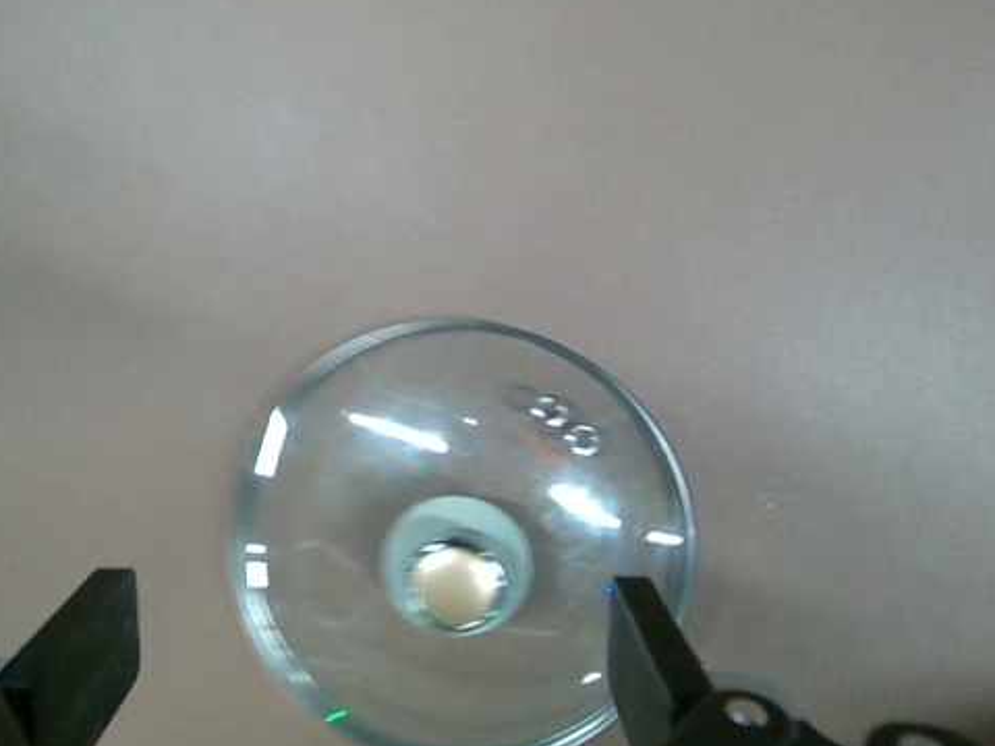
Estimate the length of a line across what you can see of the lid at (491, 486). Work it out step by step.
True size ≈ 23.9 cm
Edge pixels: (350, 735), (569, 351)
Size in pixels = √((569 − 350)² + (735 − 351)²) = 442 px
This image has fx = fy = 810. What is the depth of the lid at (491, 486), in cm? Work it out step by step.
Distance = focal length × true size ÷ size in pixels = 810 × 23.9 ÷ 442 = 43.8 cm
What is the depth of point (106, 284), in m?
0.433
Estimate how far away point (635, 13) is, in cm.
40.1
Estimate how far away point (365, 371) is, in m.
0.423
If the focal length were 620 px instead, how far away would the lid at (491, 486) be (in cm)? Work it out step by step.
Distance = focal length × true size ÷ size in pixels = 620 × 23.9 ÷ 442 = 33.5 cm
